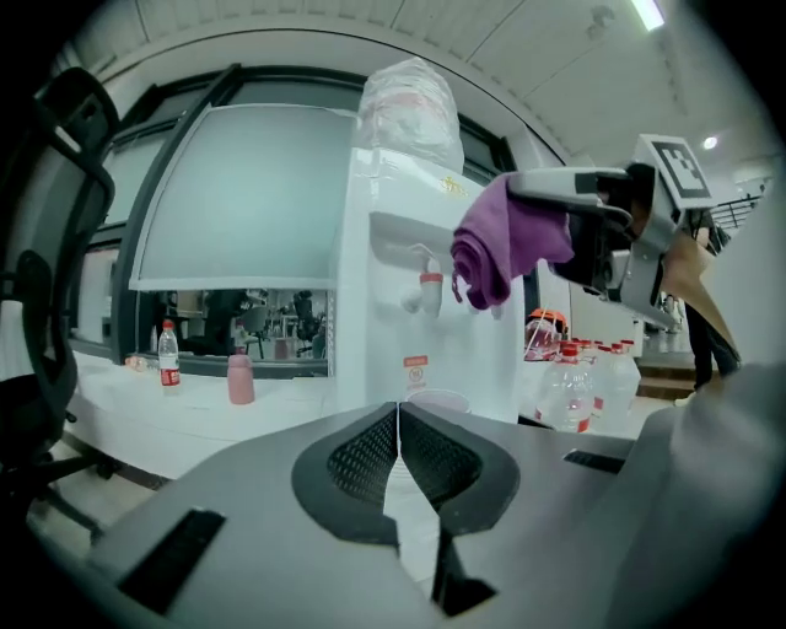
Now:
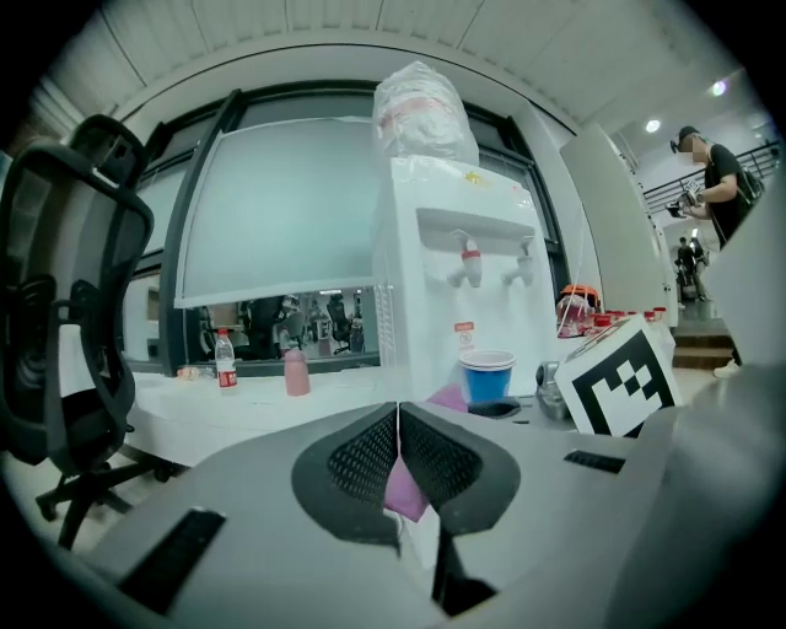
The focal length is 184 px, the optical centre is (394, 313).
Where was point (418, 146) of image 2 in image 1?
[394, 142]
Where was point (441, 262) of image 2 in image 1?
[395, 280]
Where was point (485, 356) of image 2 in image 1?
[437, 397]
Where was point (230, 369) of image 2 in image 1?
[172, 366]
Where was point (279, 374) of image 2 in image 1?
[225, 376]
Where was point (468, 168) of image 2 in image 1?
[446, 173]
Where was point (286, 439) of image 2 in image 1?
on the gripper
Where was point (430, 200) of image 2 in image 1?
[390, 204]
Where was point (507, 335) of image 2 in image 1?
[466, 371]
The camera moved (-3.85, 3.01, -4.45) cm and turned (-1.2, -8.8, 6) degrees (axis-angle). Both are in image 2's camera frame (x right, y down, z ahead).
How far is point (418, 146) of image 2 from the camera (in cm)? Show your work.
Match in image 1: (394, 142)
Lens distortion: too large to triangulate
Depth by eye ≈ 28.8 cm
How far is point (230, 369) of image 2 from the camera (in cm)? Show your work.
Match in image 1: (172, 366)
Lens distortion: too large to triangulate
Depth by eye ≈ 48.1 cm
